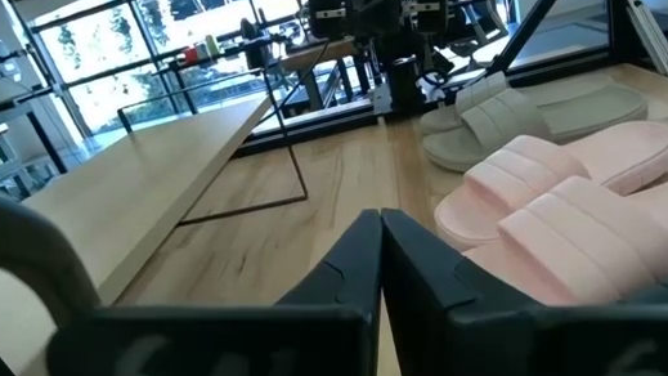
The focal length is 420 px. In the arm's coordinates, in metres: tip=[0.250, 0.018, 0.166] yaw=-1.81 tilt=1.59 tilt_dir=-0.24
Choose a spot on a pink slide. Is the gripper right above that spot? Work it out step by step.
Pink slide: pixel (622, 156)
Spot straight below the gripper: below the picture
Error right in the picture ≈ 0.224 m
Error up in the picture ≈ 0.275 m
Picture right, in the arm's axes = (cos(yaw), sin(yaw)) = (cos(-1.81), sin(-1.81)) = (-0.237, -0.972)
Picture up, in the arm's axes = (-sin(yaw), cos(yaw)) = (0.972, -0.237)
Move = error right * picture right + error up * picture up = 0.224 * (-0.237, -0.972) + 0.275 * (0.972, -0.237) = (0.214, -0.283) m
Target = tip + move = (0.250, 0.018) + (0.214, -0.283) = (0.464, -0.265) m
Length of the move = sqrt(0.214^2 + (-0.283)^2) = 0.355 m
Lined up (within 0.02 m)? 0.355 >= 0.02, so no
